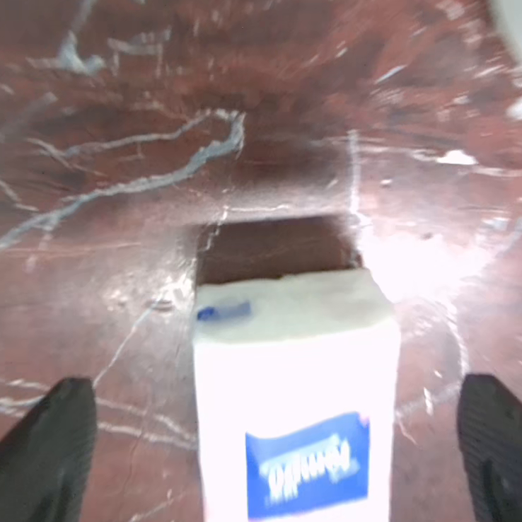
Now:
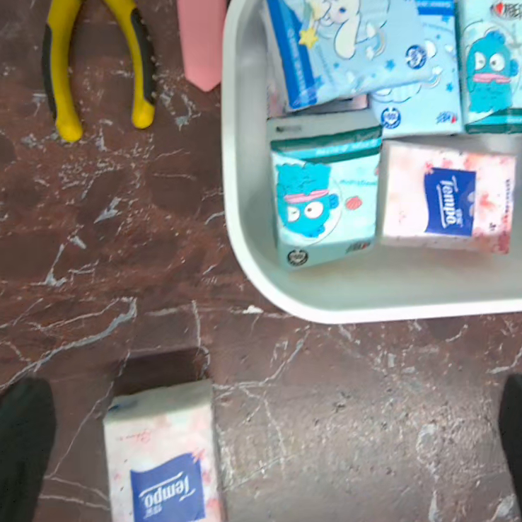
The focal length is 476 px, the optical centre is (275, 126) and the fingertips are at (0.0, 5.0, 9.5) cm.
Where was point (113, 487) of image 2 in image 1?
[205, 444]
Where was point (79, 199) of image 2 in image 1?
out of view
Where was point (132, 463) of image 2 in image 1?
[249, 424]
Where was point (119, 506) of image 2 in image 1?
[220, 479]
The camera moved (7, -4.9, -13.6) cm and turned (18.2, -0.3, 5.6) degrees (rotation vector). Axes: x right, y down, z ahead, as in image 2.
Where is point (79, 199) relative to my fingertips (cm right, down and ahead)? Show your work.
In image 1: out of view, so can't triangulate
Depth by eye ≈ 25.9 cm
Right of the camera ≈ -10.7 cm
Down from the camera ≈ 3.7 cm
Offset = (right, down, depth) - fingertips = (-10.7, 3.7, 25.9) - (0.0, 5.0, 9.5) = (-10.7, -1.3, 16.4) cm
Between the fingers? no
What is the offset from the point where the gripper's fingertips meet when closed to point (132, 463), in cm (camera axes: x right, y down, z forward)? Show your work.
In image 1: (249, 424)
Lens distortion: small
Without the rotation = (249, 424) rotated by (-18.2, 0.3, -5.6) degrees = (291, 700)
Disparity in y = 700 - 463 = 237 px
Pixels from centre = 700 - 126 = 574 px
Depth = (focal length × move down - pixels from centre × move ahead) / disparity = (476 × (-4.9) - 574 × (-13.6)) / 237 = (-2332.4 - (-7806.4)) / 237 = 5474 / 237 = 23.1 cm
Right of the camera ≈ -7.0 cm
Down from the camera ≈ 15.3 cm
Offset = (right, down, depth) - fingertips = (-7.0, 15.3, 23.1) - (0.0, 5.0, 9.5) = (-7.0, 10.3, 13.6) cm
Between the fingers? no
